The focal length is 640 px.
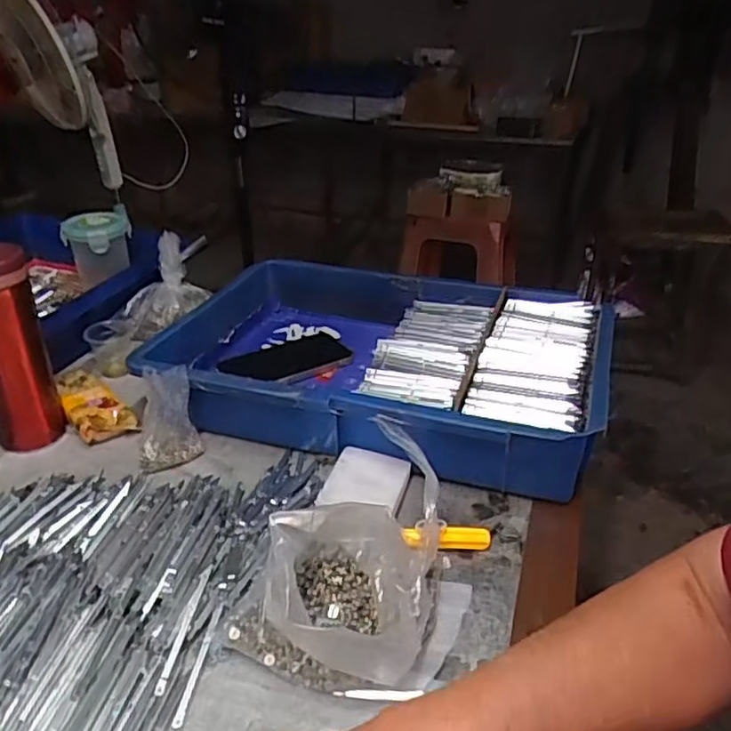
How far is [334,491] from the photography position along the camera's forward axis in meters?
0.510

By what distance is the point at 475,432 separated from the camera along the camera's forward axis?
502mm

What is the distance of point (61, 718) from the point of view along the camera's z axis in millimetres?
357

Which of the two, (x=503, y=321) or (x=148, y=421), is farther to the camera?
(x=503, y=321)

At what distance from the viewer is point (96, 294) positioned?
2.449ft

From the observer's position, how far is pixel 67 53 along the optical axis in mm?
1492

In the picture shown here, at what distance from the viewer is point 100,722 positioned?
0.365m

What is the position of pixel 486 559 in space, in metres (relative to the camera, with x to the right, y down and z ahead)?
(0.090, 0.145, 0.480)

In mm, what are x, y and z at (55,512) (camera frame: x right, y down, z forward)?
(-233, 111, 485)

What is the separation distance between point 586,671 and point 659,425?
146.7 centimetres

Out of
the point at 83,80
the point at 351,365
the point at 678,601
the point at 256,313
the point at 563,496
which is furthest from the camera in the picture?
the point at 83,80

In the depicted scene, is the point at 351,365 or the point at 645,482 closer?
the point at 351,365

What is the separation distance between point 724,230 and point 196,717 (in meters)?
1.399

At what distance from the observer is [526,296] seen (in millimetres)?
696

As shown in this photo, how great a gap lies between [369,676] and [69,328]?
533mm

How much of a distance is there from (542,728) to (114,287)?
0.658m

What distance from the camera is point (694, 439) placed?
1.588 meters

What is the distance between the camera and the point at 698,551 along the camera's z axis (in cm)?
32.7

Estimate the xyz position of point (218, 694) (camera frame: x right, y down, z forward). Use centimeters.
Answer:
(-8.8, 19.7, 38.6)

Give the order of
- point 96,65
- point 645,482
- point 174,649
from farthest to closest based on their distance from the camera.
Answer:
point 96,65 → point 645,482 → point 174,649

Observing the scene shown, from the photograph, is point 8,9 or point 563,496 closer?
point 563,496

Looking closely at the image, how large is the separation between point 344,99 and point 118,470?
1390 mm

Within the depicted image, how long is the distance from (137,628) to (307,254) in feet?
7.961
